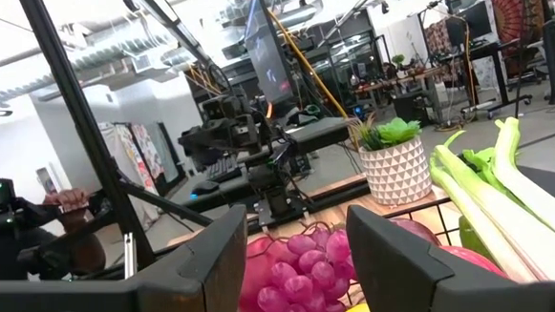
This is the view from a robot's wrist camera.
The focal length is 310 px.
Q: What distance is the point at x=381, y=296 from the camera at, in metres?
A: The camera is 0.080 m from the point at x=381, y=296.
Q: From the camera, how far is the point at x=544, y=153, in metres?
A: Depth: 2.614 m.
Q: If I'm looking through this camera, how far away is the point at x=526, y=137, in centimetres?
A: Looks like 306.2 cm.
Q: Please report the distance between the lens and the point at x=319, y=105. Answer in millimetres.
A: Somewhere near 1507 mm.
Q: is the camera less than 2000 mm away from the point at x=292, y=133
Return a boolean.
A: true
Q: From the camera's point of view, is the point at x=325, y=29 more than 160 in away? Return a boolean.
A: true
